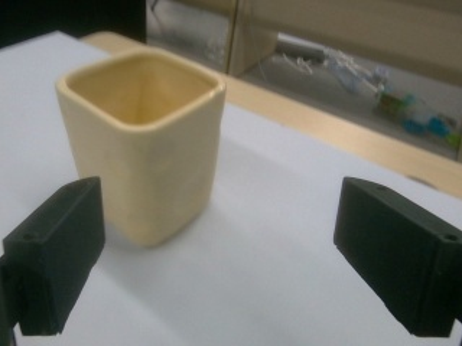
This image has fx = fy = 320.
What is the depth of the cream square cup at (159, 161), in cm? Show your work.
Real size ≈ 13.0 cm
Edge pixels: (130, 53), (178, 231)
Size in the image = sqrt((178 - 130)^2 + (231 - 53)^2) = 184 px
Distance = focal length * real size / size in the image = 320 * 13.0 / 184 = 22.6 cm
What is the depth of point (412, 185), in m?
0.29
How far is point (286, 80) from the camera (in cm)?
187.4
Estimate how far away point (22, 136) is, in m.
0.31
